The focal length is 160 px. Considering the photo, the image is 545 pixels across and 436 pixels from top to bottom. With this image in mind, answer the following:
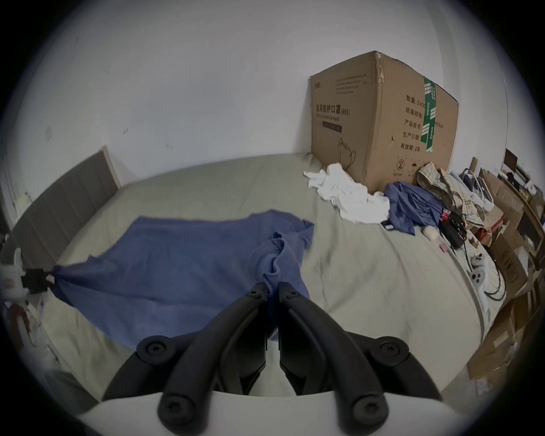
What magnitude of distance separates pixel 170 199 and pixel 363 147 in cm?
74.8

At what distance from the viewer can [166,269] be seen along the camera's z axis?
30.4 cm

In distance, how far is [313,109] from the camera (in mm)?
780

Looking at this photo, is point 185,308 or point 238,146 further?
point 238,146

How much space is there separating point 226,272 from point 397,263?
37.5 cm

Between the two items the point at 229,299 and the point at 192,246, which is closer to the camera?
the point at 229,299

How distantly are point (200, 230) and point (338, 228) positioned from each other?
0.366 meters

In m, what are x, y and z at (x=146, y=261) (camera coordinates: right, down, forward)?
(-0.318, 0.108, 0.319)

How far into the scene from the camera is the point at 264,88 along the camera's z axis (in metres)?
0.725

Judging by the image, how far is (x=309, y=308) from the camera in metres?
0.074

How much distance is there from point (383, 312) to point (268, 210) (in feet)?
1.252

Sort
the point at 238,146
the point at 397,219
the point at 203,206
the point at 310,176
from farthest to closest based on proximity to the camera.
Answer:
1. the point at 238,146
2. the point at 310,176
3. the point at 203,206
4. the point at 397,219

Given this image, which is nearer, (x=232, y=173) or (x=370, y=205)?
(x=370, y=205)

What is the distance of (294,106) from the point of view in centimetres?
80.7

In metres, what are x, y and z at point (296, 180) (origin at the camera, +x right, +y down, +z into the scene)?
(0.096, -0.152, 0.631)

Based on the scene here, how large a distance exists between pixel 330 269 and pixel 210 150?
3.152 feet

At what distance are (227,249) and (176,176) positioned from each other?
72.6 cm

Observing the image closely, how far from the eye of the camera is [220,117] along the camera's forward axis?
80.3 centimetres

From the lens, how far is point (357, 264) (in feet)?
0.996

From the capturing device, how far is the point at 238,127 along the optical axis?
0.856 m

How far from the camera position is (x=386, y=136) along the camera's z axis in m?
0.366

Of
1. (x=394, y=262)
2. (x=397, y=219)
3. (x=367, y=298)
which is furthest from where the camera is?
(x=397, y=219)

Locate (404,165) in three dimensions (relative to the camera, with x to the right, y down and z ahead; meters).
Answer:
(0.462, -0.187, 0.421)
